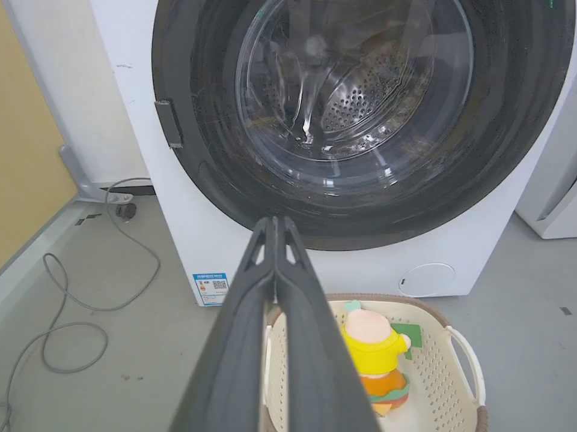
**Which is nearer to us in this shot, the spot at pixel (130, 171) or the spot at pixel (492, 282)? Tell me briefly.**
The spot at pixel (492, 282) sits closer.

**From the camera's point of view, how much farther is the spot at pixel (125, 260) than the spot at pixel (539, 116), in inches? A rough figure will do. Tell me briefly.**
Just about 19 inches.

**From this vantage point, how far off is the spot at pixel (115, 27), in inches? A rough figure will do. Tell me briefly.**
About 13 inches.

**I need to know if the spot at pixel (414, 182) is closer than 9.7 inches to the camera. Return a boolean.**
False

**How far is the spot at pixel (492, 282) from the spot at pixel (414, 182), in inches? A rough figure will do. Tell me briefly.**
About 18 inches.

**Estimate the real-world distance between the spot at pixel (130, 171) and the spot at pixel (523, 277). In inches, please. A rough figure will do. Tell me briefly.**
I get 49 inches.

